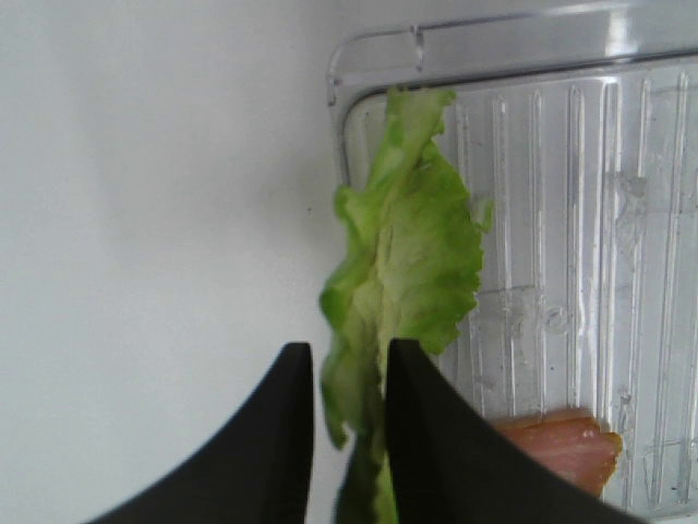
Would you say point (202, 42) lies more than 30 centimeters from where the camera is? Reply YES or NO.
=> NO.
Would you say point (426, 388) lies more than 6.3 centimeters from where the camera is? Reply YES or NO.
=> YES.
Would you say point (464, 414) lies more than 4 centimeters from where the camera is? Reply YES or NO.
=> YES.
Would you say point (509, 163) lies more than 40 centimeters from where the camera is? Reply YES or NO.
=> NO.
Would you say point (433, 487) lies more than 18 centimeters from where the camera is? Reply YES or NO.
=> NO.
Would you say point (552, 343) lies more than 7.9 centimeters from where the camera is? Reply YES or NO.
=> YES.
